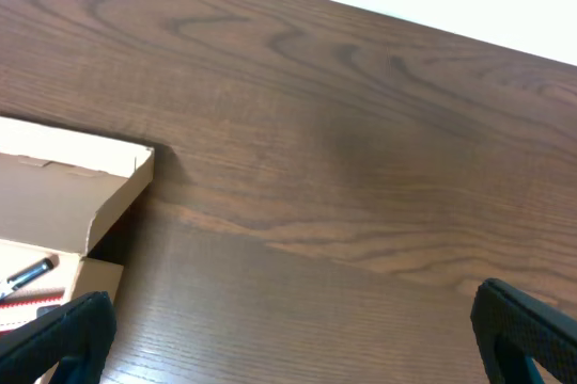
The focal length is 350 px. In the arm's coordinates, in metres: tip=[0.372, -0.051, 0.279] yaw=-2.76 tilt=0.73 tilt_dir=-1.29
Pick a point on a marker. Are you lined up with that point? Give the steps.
Marker: pixel (22, 277)
Going straight down, the gripper lands at: (256, 301)
Offset right in the picture ≈ -0.237 m
Offset up in the picture ≈ 0.021 m
Picture right, in the arm's axes = (cos(yaw), sin(yaw)) = (cos(-2.76), sin(-2.76)) = (-0.928, -0.372)
Picture up, in the arm's axes = (-sin(yaw), cos(yaw)) = (0.372, -0.928)
Move = offset right * picture right + offset up * picture up = -0.237 * (-0.928, -0.372) + 0.021 * (0.372, -0.928) = (0.228, 0.069) m
New position = tip + move = (0.372, -0.051) + (0.228, 0.069) = (0.600, 0.018) m
Distance to move = sqrt(0.228^2 + 0.069^2) = 0.238 m
Lined up (within 0.02 m)? 0.238 >= 0.02, so no
